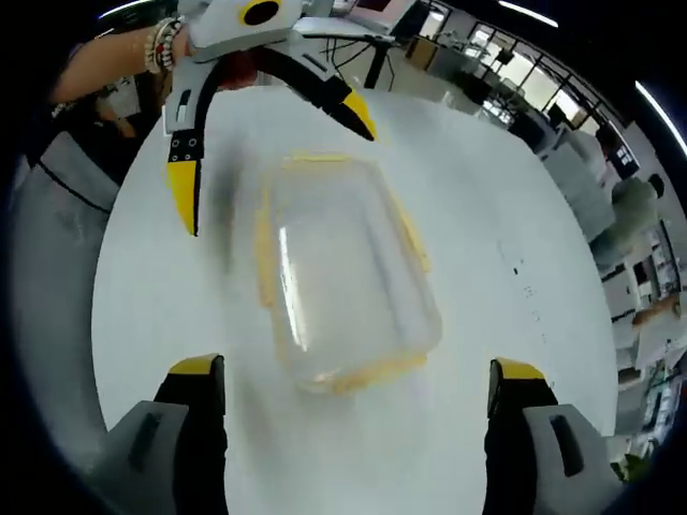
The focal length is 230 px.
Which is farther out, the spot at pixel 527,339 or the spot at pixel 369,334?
spot at pixel 527,339
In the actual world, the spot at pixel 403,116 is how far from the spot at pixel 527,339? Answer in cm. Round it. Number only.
48
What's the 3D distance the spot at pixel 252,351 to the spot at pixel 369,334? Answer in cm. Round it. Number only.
11
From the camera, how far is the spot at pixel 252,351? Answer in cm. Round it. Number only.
17
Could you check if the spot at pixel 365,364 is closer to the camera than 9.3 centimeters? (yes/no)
No.
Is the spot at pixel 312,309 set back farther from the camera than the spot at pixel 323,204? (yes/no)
No.
